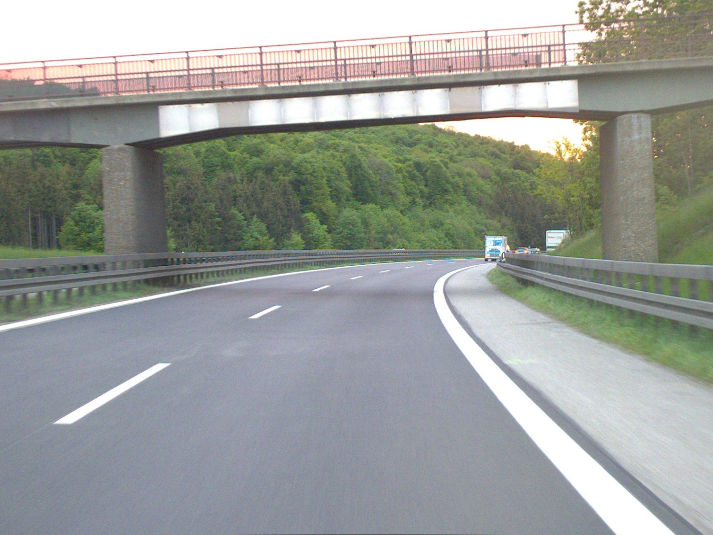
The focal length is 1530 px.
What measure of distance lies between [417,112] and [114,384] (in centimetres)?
3004

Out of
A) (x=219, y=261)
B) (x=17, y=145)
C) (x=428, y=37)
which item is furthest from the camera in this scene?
(x=219, y=261)

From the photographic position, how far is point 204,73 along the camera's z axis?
46.0 m

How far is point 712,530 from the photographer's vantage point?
8.23 meters

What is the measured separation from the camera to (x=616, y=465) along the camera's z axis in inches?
417

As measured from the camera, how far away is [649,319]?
25.0 meters

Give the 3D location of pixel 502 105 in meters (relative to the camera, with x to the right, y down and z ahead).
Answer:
(4.32, -4.74, 45.01)

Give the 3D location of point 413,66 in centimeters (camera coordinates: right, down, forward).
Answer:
(169, -590, 4514)

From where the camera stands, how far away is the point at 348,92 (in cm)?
4568

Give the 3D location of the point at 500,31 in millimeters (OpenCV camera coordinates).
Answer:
(4218, -6854, 44604)

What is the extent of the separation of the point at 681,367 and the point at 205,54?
29.9 metres

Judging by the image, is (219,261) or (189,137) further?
(219,261)

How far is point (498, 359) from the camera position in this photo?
20259mm

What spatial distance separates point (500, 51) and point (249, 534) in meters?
37.9

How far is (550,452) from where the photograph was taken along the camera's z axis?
36.9 ft

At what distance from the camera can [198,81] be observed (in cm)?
4607

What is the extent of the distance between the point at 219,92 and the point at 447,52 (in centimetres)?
692

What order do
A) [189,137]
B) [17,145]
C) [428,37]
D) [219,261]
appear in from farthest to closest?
[219,261] > [17,145] > [189,137] > [428,37]

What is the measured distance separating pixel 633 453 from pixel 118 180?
36.5m

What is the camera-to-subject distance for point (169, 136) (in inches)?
1833

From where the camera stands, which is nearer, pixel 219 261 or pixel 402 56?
pixel 402 56

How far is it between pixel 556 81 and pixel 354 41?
6086 millimetres

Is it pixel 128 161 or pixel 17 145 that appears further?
pixel 17 145
